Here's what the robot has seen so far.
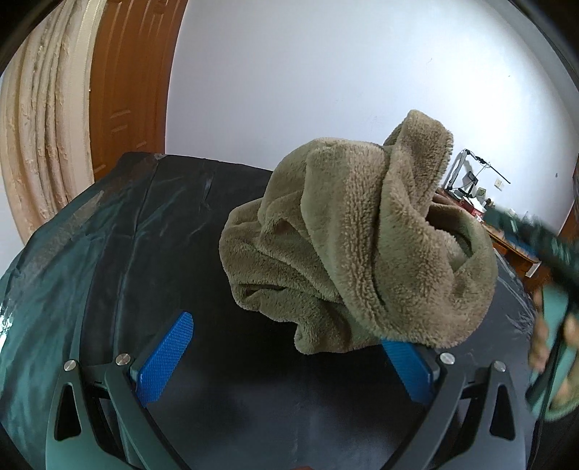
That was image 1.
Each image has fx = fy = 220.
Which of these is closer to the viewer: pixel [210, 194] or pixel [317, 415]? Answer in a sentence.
Pixel [317, 415] is nearer.
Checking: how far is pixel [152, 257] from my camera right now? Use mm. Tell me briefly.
252 millimetres or so.
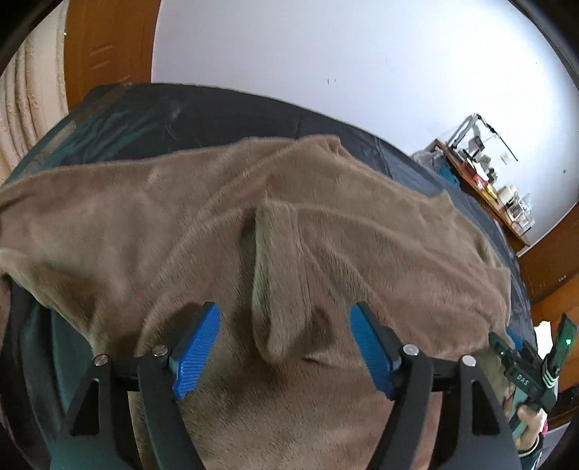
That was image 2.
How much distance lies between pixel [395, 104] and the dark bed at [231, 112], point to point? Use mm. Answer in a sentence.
It's about 1507 millimetres.
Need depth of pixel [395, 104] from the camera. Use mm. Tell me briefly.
1214 millimetres, roughly.
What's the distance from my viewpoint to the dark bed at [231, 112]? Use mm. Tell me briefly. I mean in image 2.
278 millimetres.
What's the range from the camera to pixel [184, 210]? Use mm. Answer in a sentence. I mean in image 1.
I'd estimate 326 millimetres.
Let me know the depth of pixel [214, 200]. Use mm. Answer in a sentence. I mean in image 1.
It's about 352 millimetres away.
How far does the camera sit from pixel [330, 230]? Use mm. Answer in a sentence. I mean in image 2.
It's about 170 millimetres away.
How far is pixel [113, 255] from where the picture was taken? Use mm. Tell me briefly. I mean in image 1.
About 234 millimetres.
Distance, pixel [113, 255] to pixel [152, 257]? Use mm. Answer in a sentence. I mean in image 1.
That's roughly 62 millimetres.
